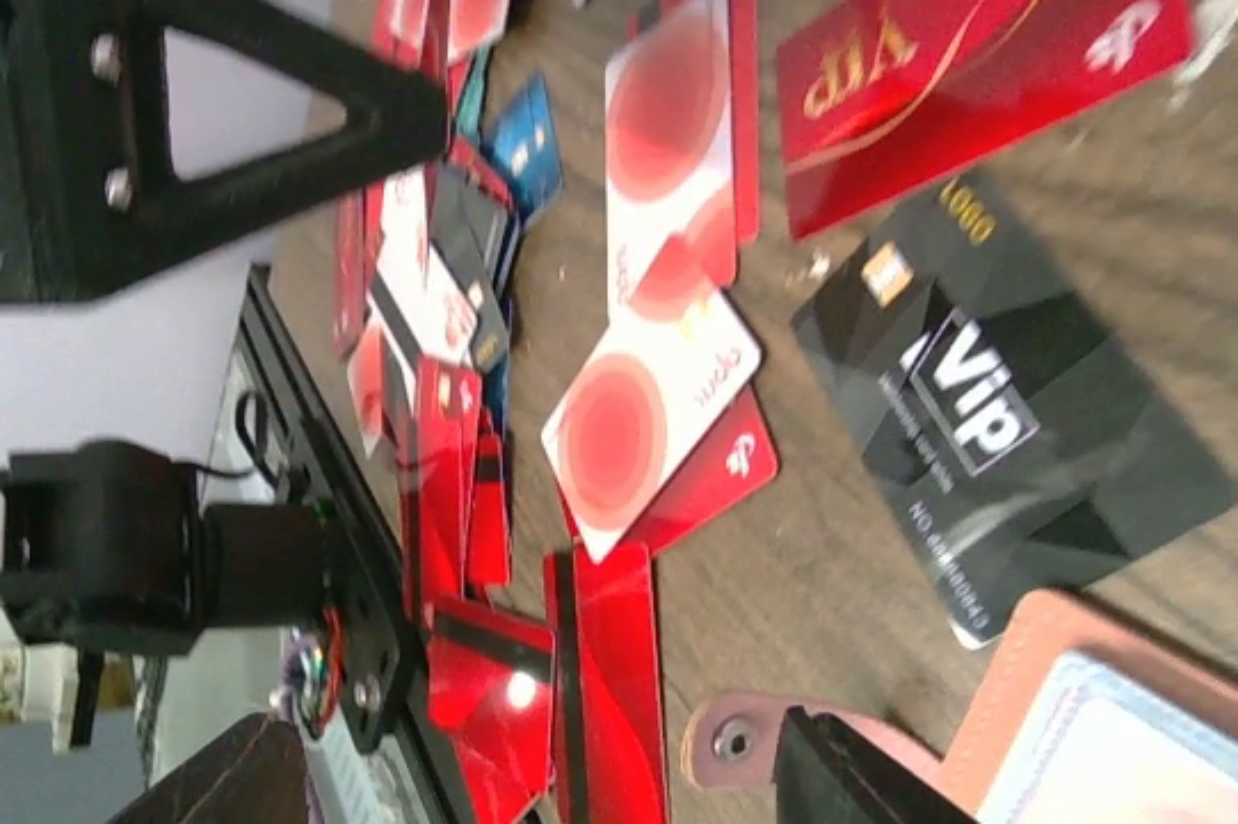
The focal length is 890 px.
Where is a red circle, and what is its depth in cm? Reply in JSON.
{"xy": [613, 427], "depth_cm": 26.7}
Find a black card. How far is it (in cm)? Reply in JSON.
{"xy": [1029, 462], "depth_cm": 16.2}
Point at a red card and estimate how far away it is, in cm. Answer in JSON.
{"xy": [1035, 10], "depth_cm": 16.7}
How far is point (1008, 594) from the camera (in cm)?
16.4
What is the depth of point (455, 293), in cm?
34.4
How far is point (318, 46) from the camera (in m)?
0.16
